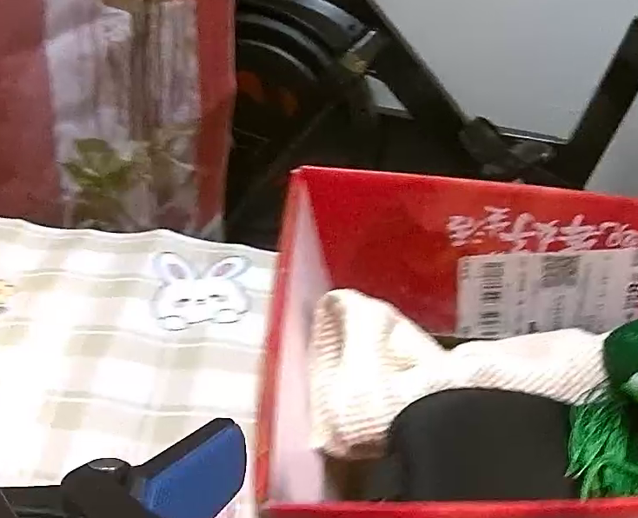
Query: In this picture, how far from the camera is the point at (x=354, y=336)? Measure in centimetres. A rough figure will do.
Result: 28 cm from the camera.
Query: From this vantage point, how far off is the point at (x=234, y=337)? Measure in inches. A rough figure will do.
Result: Roughly 17 in from the viewpoint.
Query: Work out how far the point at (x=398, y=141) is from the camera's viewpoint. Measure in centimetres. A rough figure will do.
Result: Roughly 114 cm.
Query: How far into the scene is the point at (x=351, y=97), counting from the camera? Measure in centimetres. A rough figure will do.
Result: That's 107 cm.
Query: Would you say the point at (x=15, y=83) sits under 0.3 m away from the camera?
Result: No.
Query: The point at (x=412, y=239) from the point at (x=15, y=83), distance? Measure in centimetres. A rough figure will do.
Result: About 46 cm, straight-line.
